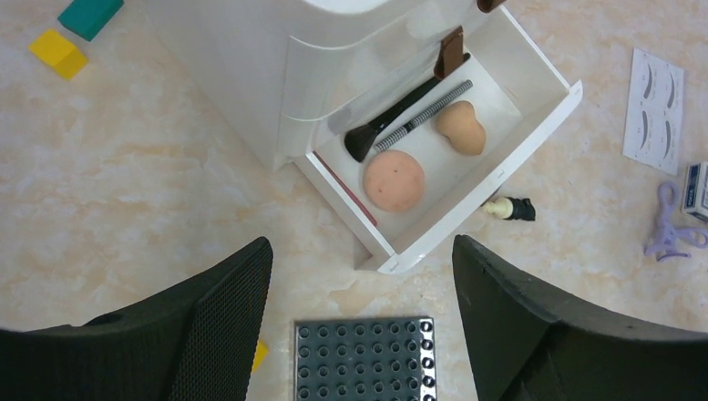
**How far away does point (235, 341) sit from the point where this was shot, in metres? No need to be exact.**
0.11 metres

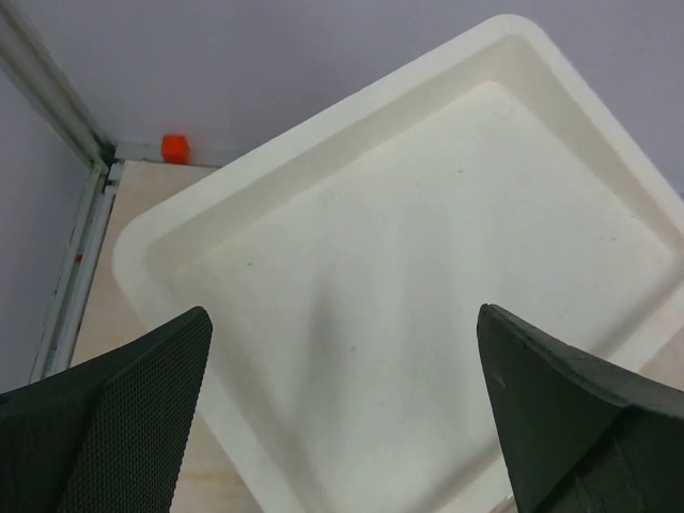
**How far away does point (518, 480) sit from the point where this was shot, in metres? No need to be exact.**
0.11 metres

